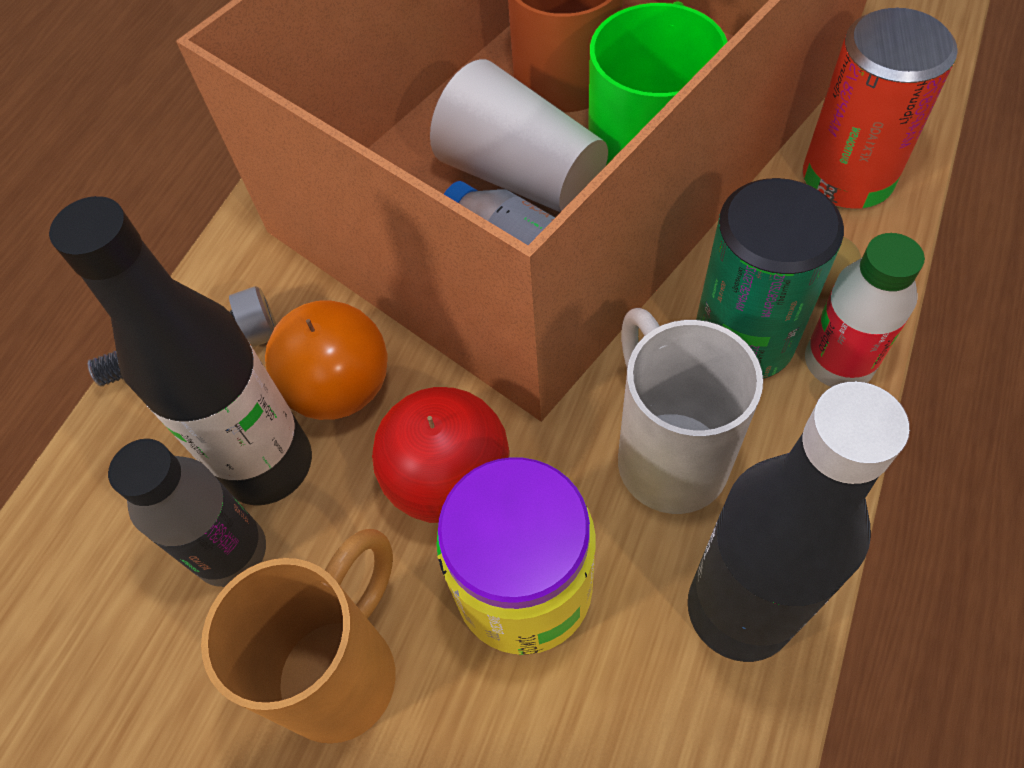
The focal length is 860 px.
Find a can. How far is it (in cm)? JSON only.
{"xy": [770, 265], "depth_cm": 45.0}
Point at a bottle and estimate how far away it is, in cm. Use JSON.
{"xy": [186, 511], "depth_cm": 42.9}
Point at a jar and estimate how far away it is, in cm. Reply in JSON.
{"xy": [518, 554], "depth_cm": 40.0}
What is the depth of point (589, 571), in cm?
41.5
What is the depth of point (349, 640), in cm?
37.8
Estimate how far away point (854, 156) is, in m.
0.571
